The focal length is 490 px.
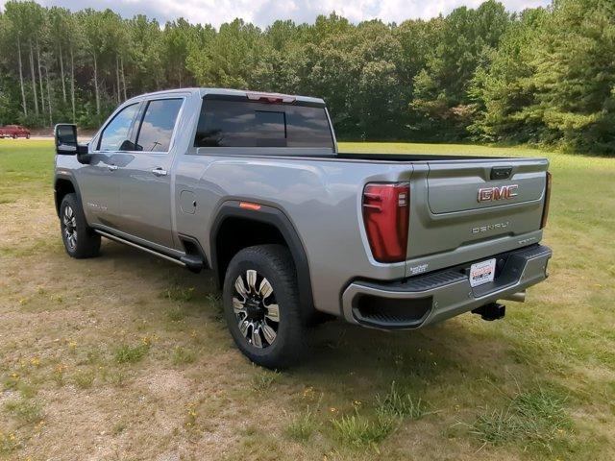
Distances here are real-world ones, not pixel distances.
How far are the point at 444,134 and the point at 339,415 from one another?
4993 cm

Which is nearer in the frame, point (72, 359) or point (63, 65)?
point (72, 359)

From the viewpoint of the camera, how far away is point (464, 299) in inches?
108

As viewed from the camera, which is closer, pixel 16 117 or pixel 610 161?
pixel 610 161

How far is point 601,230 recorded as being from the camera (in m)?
7.83

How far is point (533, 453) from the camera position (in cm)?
249

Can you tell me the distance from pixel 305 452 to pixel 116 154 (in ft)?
11.3

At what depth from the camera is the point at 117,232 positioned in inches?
195

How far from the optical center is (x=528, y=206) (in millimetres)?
3248

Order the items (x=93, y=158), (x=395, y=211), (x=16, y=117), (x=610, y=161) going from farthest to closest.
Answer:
(x=16, y=117) → (x=610, y=161) → (x=93, y=158) → (x=395, y=211)

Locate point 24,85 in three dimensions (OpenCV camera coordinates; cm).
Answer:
(-3545, -1812, 6150)

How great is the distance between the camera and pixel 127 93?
68812 mm

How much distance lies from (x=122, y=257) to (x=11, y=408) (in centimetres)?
327

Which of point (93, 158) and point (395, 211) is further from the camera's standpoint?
point (93, 158)

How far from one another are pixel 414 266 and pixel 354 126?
53108 millimetres

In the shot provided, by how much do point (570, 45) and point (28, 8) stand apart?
60.0 m

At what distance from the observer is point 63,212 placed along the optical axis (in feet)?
19.5

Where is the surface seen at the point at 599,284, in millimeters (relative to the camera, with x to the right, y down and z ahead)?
(3098, 577, 5215)

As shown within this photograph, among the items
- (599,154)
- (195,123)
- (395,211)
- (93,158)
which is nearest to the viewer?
(395,211)

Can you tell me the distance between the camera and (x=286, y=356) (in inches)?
122

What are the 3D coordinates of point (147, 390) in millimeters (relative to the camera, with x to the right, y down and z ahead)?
(-988, 988, 3031)

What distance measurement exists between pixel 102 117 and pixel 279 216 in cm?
6486

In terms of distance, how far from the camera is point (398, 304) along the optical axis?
8.39 feet
